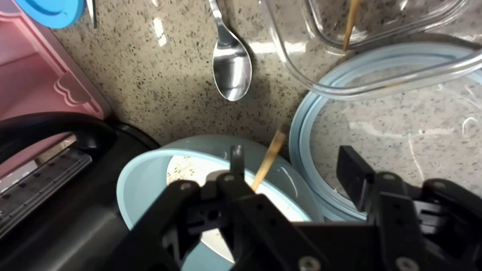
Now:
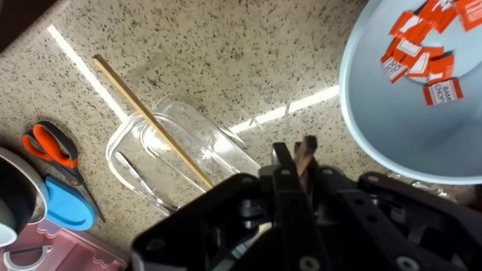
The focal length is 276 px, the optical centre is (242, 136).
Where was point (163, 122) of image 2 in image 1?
out of view
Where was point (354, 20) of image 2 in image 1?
out of view
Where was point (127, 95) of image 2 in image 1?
out of view
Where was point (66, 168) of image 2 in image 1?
out of view
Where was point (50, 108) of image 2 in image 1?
out of view
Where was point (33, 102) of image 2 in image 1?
out of view
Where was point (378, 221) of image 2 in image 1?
on the gripper
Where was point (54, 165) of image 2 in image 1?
out of view
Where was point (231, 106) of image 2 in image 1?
out of view
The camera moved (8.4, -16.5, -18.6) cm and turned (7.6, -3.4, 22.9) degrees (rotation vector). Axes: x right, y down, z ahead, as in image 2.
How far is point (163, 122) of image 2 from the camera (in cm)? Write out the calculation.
Match in image 1: out of view, so can't triangulate
Depth ≈ 35.2 cm
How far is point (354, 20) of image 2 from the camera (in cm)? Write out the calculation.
Match in image 1: out of view, so can't triangulate
Depth ≈ 24.9 cm
